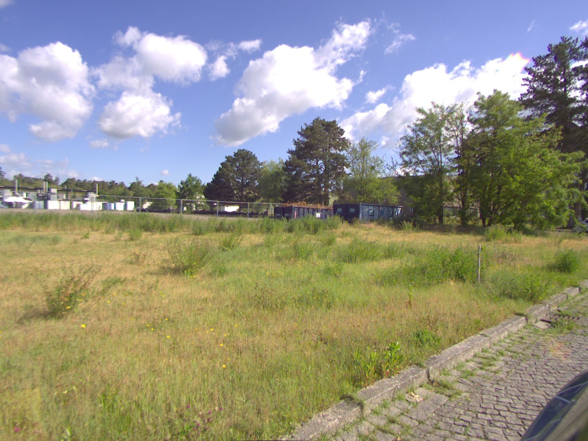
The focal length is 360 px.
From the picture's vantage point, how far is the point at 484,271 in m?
7.69

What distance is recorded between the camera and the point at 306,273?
759 cm

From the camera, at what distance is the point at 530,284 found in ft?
23.6

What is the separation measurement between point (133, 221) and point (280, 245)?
8693mm

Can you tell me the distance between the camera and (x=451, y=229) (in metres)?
25.1

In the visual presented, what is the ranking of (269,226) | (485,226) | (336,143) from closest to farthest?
(269,226) < (485,226) < (336,143)

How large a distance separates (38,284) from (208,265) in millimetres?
3347

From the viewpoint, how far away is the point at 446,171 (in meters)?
27.3

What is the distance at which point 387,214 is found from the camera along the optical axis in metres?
29.9

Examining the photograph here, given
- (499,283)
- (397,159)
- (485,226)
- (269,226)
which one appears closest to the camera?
(499,283)

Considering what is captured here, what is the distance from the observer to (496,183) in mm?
27571

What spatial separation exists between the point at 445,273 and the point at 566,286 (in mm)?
2687

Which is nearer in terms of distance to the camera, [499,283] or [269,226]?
[499,283]

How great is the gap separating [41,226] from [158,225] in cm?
562

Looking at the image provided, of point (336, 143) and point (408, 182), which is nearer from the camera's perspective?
point (408, 182)

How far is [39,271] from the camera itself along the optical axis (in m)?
7.26

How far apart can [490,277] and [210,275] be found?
5634 mm

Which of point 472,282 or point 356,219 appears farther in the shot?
point 356,219

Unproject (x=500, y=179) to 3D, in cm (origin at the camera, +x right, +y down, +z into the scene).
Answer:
(1403, -268, 2566)

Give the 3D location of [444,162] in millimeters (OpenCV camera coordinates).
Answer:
(12954, -4783, 32150)

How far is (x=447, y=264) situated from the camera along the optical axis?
26.0 ft

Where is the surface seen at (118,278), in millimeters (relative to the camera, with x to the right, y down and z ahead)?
(-3319, 1056, 6714)

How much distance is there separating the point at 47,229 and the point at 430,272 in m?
17.7
